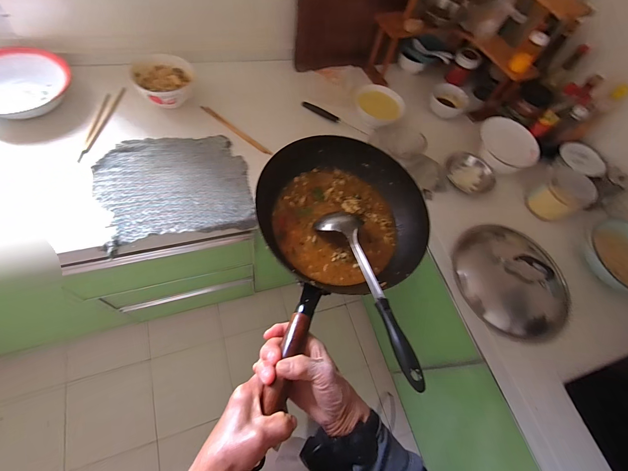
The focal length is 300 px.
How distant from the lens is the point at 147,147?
2.460 ft

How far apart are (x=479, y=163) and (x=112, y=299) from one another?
1300mm

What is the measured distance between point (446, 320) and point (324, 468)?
1.085 metres

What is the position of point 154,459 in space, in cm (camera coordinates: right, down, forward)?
(-56.4, 78.9, 104.6)

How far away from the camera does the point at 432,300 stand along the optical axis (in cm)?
133.5

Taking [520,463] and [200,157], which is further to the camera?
[520,463]

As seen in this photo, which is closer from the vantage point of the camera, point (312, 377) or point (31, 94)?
point (312, 377)

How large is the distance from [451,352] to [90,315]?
1882 mm

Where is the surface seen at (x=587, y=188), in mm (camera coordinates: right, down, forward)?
(700, -120, 761)

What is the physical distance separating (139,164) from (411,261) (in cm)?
66.6

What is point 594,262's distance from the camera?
0.709m

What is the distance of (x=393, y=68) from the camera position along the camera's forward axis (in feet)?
3.570

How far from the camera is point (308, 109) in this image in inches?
35.48

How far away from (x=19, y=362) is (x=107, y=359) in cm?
31.5

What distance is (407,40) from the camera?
98.6 centimetres

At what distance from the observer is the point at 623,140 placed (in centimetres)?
110.9

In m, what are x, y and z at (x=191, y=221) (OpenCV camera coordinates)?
(-0.279, -0.032, 0.675)

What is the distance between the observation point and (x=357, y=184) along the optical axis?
604mm

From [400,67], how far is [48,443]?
180.8 centimetres

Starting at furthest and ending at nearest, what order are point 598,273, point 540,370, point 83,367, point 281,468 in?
point 83,367
point 598,273
point 540,370
point 281,468

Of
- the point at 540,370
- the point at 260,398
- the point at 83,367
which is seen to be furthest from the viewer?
the point at 83,367

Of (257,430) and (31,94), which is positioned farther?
(31,94)

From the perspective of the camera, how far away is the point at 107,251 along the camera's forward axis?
61.3 cm
